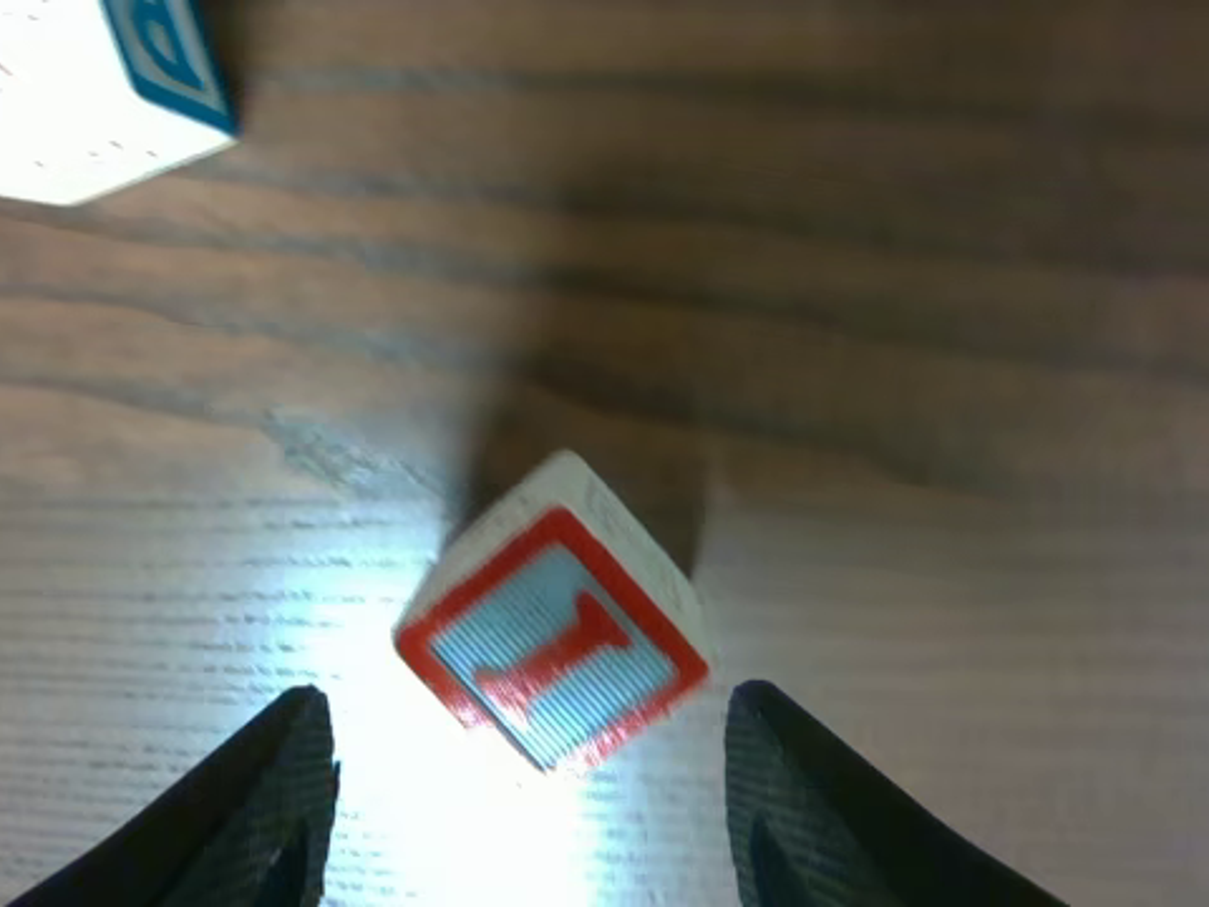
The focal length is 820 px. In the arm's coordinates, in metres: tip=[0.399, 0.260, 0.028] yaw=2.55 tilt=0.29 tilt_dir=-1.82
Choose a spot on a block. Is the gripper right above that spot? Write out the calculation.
Block: at (54, 99)
Spot straight below the gripper: (520, 731)
Gap right in the image ≈ -0.056 m
Gap up in the image ≈ 0.074 m
Image right, in the arm's axes = (cos(yaw), sin(yaw)) = (cos(2.55), sin(2.55)) = (-0.830, 0.558)
Image up, in the arm's axes = (-sin(yaw), cos(yaw)) = (-0.558, -0.830)
Move = gap right × image right + gap up × image up = -0.056 × (-0.830, 0.558) + 0.074 × (-0.558, -0.830) = (0.005, -0.093) m
New position = tip + move = (0.399, 0.260) + (0.005, -0.093) = (0.404, 0.167) m
Distance to move = √(0.005² + (-0.093)²) = 0.093 m
Lined up (within 0.02 m)? 0.093 ≥ 0.02, so no
